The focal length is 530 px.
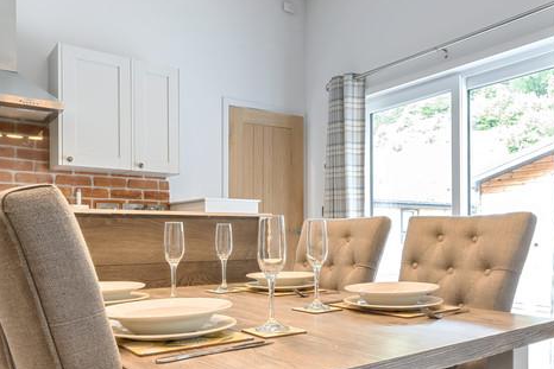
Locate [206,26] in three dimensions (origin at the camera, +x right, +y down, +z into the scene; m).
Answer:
(-0.55, -1.27, 4.65)

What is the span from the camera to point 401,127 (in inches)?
162

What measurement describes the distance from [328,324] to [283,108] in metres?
3.86

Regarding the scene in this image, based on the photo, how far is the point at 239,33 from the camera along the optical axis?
479 cm

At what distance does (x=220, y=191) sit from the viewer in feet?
14.9

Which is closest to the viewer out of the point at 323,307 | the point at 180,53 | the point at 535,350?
the point at 323,307

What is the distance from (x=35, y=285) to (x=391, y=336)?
0.65m

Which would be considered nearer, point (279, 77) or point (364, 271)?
point (364, 271)

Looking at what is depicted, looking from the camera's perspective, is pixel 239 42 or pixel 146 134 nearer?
pixel 146 134

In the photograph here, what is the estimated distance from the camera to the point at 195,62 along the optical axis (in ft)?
15.0

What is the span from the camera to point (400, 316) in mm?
1251

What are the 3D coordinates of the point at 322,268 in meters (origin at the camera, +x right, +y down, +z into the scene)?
(0.19, 0.35, 2.15)

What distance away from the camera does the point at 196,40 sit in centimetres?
460

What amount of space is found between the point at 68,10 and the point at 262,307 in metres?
3.40

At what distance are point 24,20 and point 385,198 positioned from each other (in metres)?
2.85

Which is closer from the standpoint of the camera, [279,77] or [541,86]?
[541,86]

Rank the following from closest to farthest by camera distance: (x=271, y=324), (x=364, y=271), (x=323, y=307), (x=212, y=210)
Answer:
(x=271, y=324) < (x=323, y=307) < (x=364, y=271) < (x=212, y=210)

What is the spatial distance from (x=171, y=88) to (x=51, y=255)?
11.7 feet

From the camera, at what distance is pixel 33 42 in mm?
3967

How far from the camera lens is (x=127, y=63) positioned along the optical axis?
4006 millimetres

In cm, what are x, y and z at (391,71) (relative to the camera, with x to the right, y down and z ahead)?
(87, -82, 402)

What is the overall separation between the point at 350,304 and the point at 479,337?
475 millimetres

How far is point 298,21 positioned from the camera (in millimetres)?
5069
